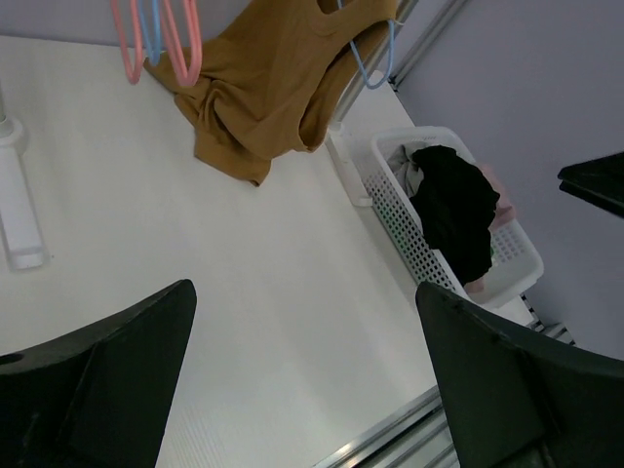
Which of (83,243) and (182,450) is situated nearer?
(182,450)

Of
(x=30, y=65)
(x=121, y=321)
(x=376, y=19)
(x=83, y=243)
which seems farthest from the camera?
(x=30, y=65)

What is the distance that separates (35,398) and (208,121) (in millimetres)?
619

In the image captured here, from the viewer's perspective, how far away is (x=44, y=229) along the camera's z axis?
0.449m

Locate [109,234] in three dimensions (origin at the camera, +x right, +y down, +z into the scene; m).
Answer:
(-0.259, -0.004, 0.480)

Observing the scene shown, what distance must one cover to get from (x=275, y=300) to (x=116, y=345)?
1.517 feet

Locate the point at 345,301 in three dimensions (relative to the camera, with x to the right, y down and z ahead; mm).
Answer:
(51, 101, 598)

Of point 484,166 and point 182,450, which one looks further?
point 484,166

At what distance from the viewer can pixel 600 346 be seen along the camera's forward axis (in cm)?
79.0

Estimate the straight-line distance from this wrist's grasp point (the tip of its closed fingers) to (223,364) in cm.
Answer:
36.6

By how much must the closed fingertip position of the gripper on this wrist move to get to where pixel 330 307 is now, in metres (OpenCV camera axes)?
(0.027, 0.087, 0.431)

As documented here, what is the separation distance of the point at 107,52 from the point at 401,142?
52.8 cm

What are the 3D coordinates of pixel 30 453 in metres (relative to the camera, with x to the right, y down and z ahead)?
(-0.048, 0.037, 0.064)

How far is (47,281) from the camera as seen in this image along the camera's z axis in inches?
16.71

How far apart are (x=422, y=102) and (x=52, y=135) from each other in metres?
0.853

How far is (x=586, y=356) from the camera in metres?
0.076

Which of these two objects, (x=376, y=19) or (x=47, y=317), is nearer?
(x=376, y=19)

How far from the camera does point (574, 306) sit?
2.667ft

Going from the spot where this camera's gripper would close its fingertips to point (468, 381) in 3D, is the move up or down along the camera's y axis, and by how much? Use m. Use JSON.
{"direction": "down", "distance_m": 0.019}

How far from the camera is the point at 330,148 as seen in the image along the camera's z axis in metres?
0.746

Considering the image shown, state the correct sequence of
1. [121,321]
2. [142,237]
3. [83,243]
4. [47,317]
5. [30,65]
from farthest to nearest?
[30,65]
[142,237]
[83,243]
[47,317]
[121,321]

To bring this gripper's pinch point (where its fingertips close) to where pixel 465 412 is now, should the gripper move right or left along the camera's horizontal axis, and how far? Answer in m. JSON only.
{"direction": "right", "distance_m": 0.044}

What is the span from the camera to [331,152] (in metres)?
0.742

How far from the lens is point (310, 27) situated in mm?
473

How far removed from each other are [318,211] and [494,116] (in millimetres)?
517

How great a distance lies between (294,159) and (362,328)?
32.1cm

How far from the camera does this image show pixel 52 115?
520 mm
